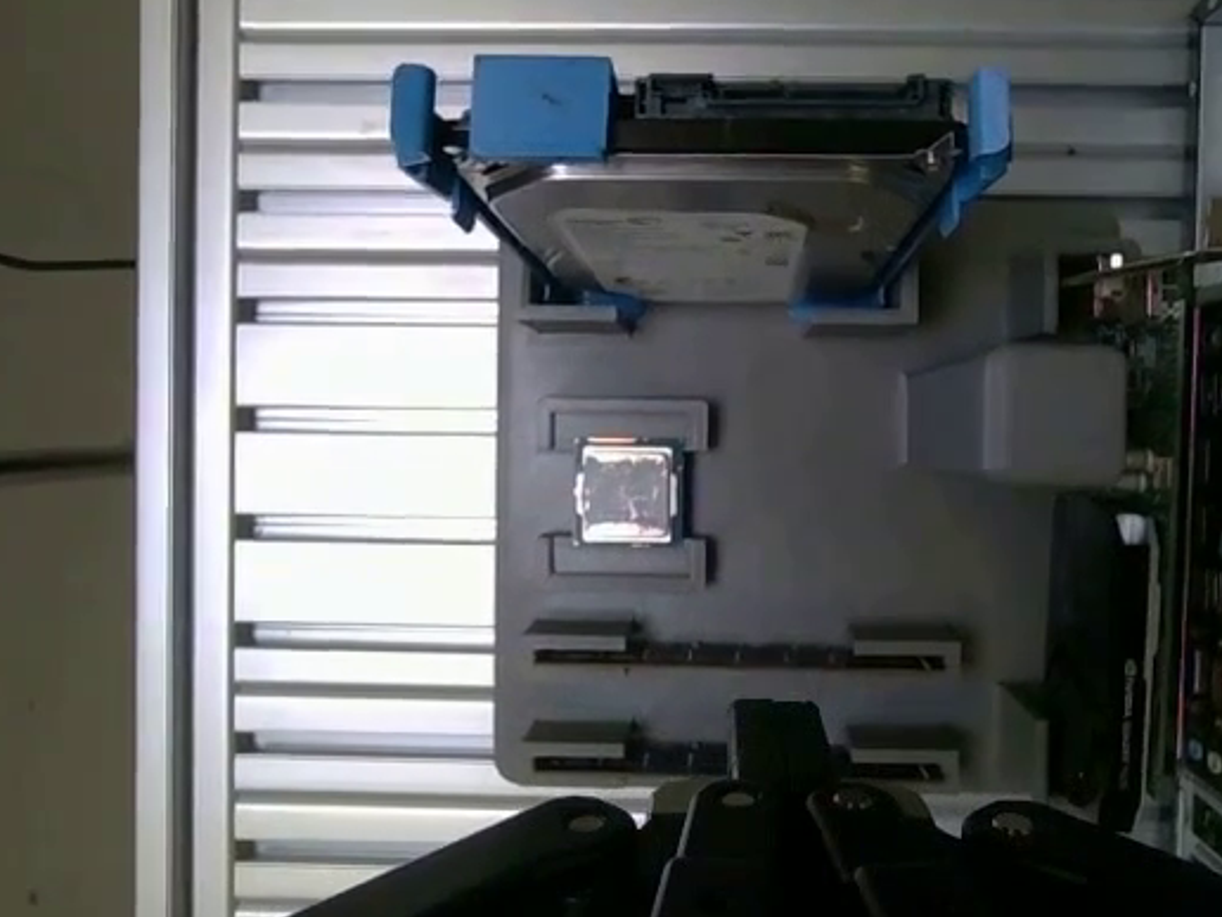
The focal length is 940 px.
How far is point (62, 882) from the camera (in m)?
1.187
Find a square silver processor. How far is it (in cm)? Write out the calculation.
Location: (626, 489)
Edge pixels: (574, 492), (678, 492)
Size in the image = 678 - 574 = 104 px
Real size ≈ 3.5 cm
Distance from the camera = focal length · real size / size in the image = 940 · 3.5 / 104 = 31.6 cm
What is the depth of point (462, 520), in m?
0.336
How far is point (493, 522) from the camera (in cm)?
33.4
